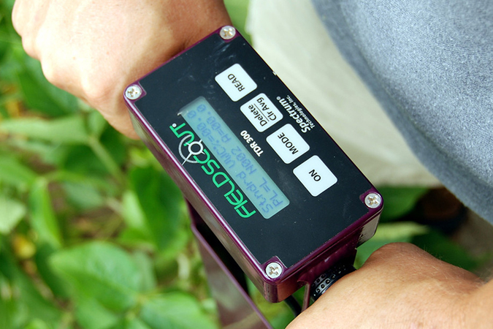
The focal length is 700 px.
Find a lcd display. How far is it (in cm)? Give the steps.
Pixel: (234, 157)
Edges: (190, 103), (278, 211)
Apparent size = √((278 - 190)² + (211 - 103)²) = 139 px
Physical size ≈ 6.8 cm
Depth = focal length × physical size / apparent size = 700 × 6.8 / 139 = 34.2 cm
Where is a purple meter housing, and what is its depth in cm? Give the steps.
Pixel: (253, 164)
Edges: (168, 61), (337, 263)
Apparent size = √((337 - 168)² + (263 - 61)²) = 263 px
Physical size ≈ 12.7 cm
Depth = focal length × physical size / apparent size = 700 × 12.7 / 263 = 33.8 cm
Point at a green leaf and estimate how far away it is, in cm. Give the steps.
Pixel: (101, 273)
Edges: (56, 253), (138, 291)
Apparent size = √((138 - 56)² + (291 - 253)²) = 90 px
Physical size ≈ 6.3 cm
Depth = focal length × physical size / apparent size = 700 × 6.3 / 90 = 49.0 cm
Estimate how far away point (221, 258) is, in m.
0.405
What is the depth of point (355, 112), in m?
0.518
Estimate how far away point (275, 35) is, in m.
0.512
